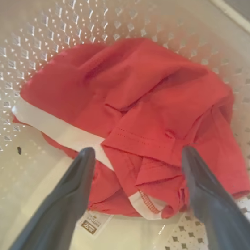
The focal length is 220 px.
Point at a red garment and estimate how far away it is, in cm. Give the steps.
Position in the image: (138, 88)
Edge pixels: (52, 146), (233, 109)
Size in the image = √((233 − 52)² + (146 − 109)²) = 185 px
Actual size ≈ 17.6 cm
Distance from the camera = focal length × actual size / size in the image = 220 × 17.6 / 185 = 20.9 cm
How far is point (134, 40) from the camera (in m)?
0.201
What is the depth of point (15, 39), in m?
0.151
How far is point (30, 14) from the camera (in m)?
0.145
